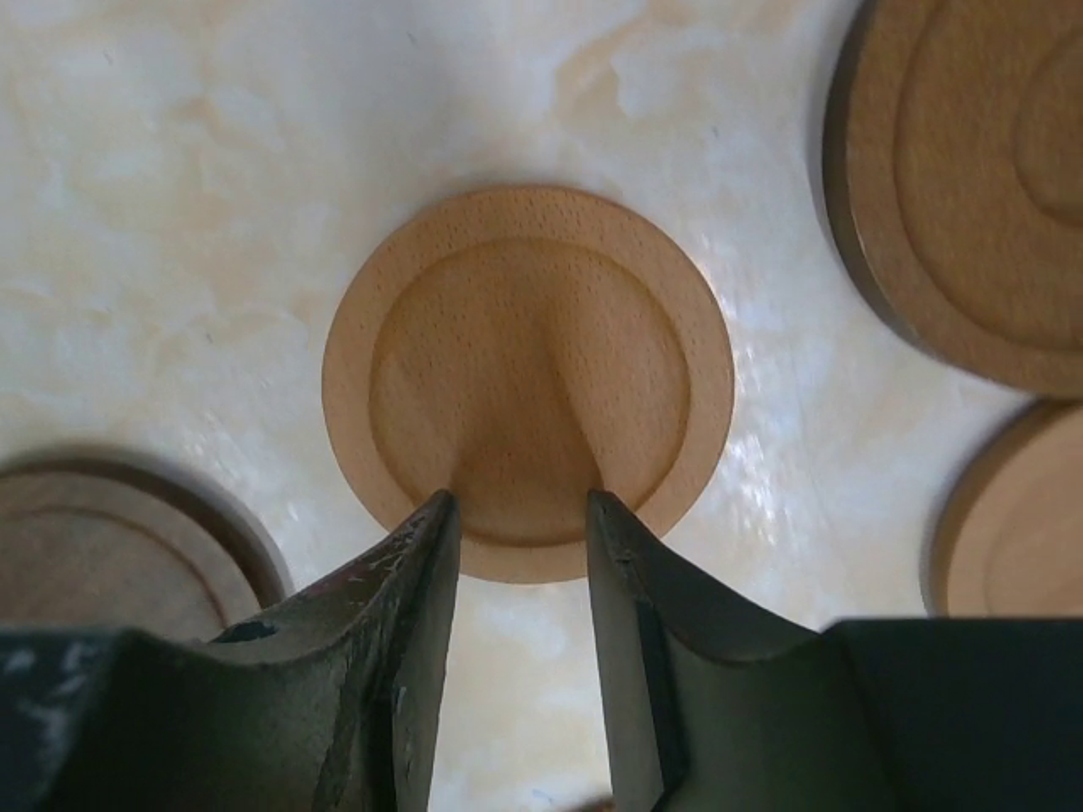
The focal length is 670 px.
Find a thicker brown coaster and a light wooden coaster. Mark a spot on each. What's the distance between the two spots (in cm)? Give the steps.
Thicker brown coaster: at (953, 134), depth ≈ 12.6 cm
Light wooden coaster: at (528, 356), depth ≈ 14.3 cm
Difference in the image plane ≈ 9.2 cm
Depth difference = 14.3 − 12.6 = 1.7 cm
Straight-line distance = √(difference in the image plane² + depth difference²) = √(9.2² + 1.7²) = 9.4 cm
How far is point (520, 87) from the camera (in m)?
0.132
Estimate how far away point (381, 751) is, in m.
0.071
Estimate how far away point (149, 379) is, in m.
0.150
